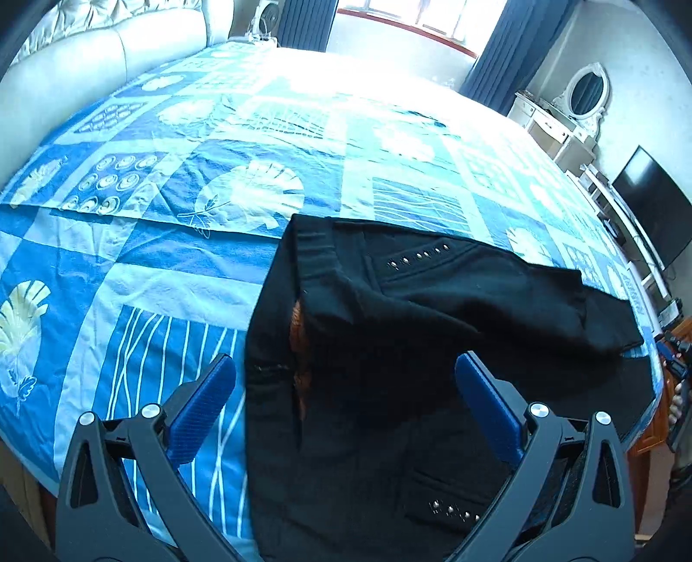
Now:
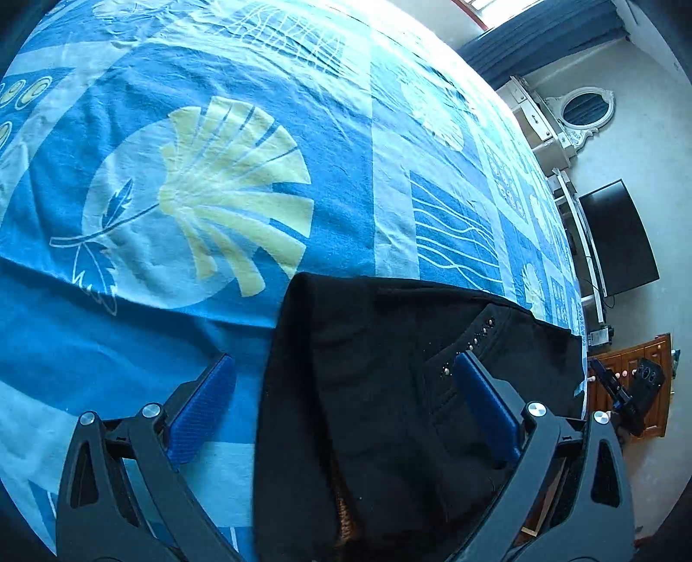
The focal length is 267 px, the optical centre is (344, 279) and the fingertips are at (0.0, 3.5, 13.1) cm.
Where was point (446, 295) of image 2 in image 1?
[393, 229]
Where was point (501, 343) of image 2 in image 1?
[461, 262]
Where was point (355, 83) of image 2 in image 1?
[334, 138]
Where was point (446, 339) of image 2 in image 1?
[393, 250]
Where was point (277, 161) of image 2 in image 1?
[285, 183]
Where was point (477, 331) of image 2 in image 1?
[428, 249]
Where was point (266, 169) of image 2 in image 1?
[280, 186]
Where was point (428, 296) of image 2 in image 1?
[375, 227]
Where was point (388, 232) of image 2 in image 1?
[351, 205]
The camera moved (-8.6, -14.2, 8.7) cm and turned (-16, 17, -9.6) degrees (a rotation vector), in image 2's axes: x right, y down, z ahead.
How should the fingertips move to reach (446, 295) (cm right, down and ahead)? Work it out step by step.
In image 1: (393, 229)
Lens distortion: small
With the camera's turn undone = (393, 229) rotated by (16, -17, 9.6) degrees = (329, 150)
Disparity in y = 150 - 295 = -145 px
Pixels from centre = 150 - 279 = -129 px
Depth = (focal length * move down - pixels from centre * move ahead) / disparity = (267 * (-14.2) - (-129) * 8.7) / (-145) = (-3791.4 - (-1122.3)) / (-145) = -2669.1 / (-145) = 18.4 cm
Right of the camera ≈ 7.4 cm
Down from the camera ≈ 1.2 cm
Offset = (right, down, depth) - fingertips = (7.4, 1.2, 18.4) - (0.0, 3.5, 13.1) = (7.4, -2.3, 5.3) cm
Between the fingers? no
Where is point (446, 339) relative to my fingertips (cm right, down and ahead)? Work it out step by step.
In image 1: (393, 250)
Lens distortion: small
With the camera's turn undone = (393, 250) rotated by (16, -17, 9.6) degrees = (325, 173)
Disparity in y = 173 - 339 = -166 px
Pixels from centre = 173 - 279 = -106 px
Depth = (focal length * move down - pixels from centre * move ahead) / disparity = (267 * (-14.2) - (-106) * 8.7) / (-166) = (-3791.4 - (-922.2)) / (-166) = -2869.2 / (-166) = 17.3 cm
Right of the camera ≈ 7.1 cm
Down from the camera ≈ 4.2 cm
Offset = (right, down, depth) - fingertips = (7.1, 4.2, 17.3) - (0.0, 3.5, 13.1) = (7.1, 0.7, 4.2) cm
Between the fingers? no
